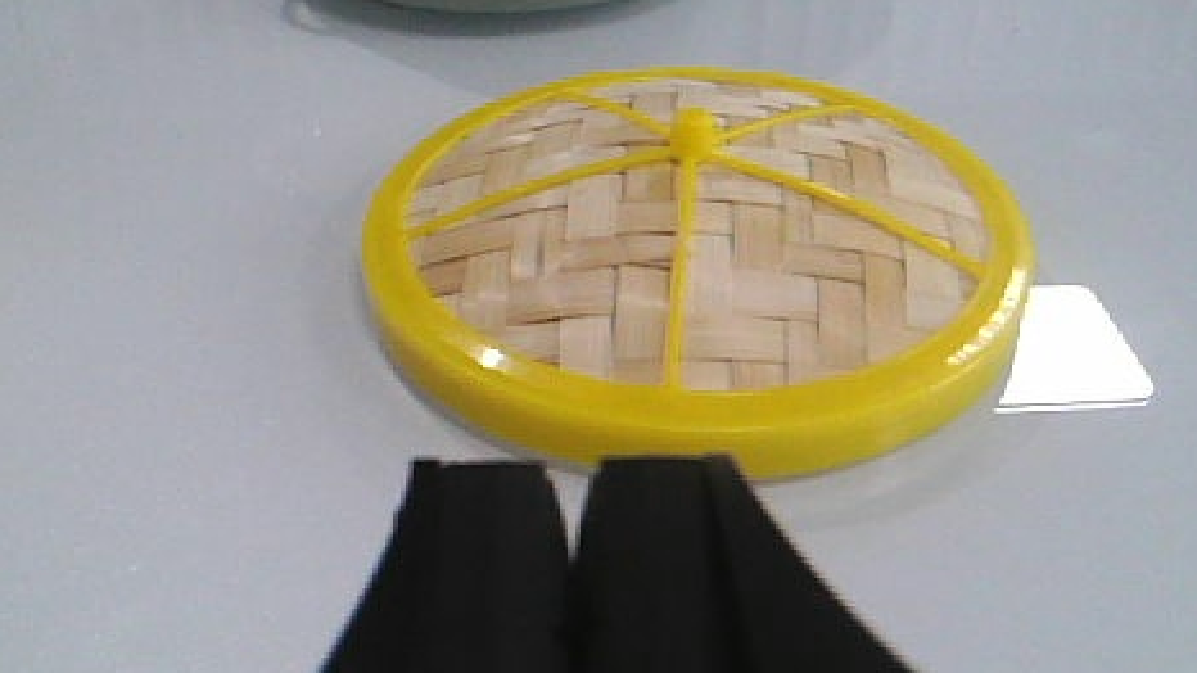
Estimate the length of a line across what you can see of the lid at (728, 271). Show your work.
Real size ≈ 20.7 cm
Opposite edges: (363, 241), (1023, 296)
Apparent size = sqrt((1023 - 363)^2 + (296 - 241)^2) = 662 px
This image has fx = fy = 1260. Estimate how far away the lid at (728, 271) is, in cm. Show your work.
Depth = focal length * real size / apparent size = 1260 * 20.7 / 662 = 39.4 cm
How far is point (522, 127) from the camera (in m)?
0.464
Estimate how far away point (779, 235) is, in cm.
38.6
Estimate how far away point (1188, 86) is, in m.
0.544
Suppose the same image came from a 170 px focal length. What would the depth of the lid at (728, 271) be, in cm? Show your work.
Depth = focal length * real size / apparent size = 170 * 20.7 / 662 = 5.3 cm
